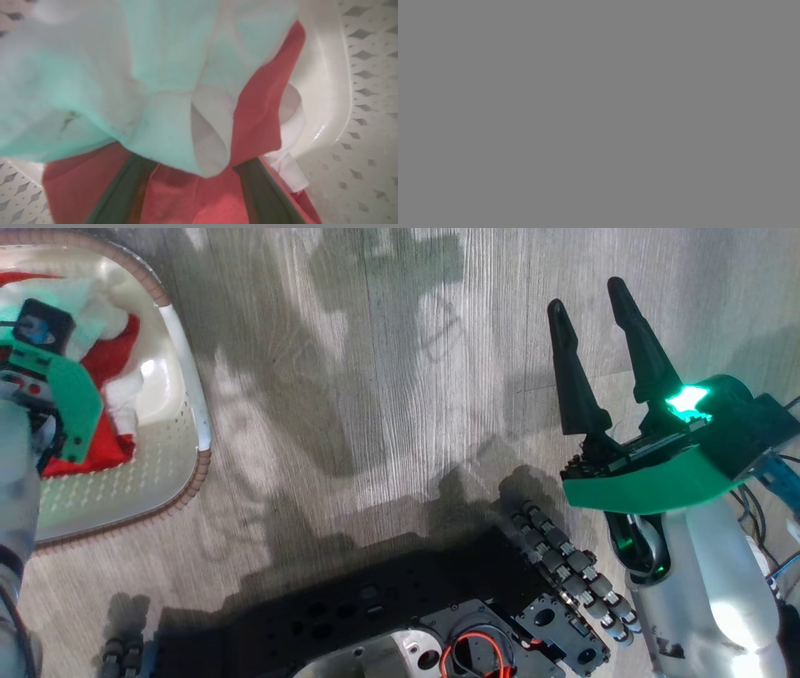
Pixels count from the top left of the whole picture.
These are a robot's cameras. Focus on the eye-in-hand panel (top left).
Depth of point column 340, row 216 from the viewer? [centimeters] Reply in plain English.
The camera sees point column 340, row 216 at a depth of 17.4 centimeters.
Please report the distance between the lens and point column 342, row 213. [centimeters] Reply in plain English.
The distance from the camera to point column 342, row 213 is 17.3 centimeters.
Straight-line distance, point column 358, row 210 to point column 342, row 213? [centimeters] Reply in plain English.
As the crow flies, point column 358, row 210 to point column 342, row 213 is 1.9 centimeters.
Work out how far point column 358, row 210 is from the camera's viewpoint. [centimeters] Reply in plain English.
Measured from the camera, point column 358, row 210 is 17.0 centimeters away.
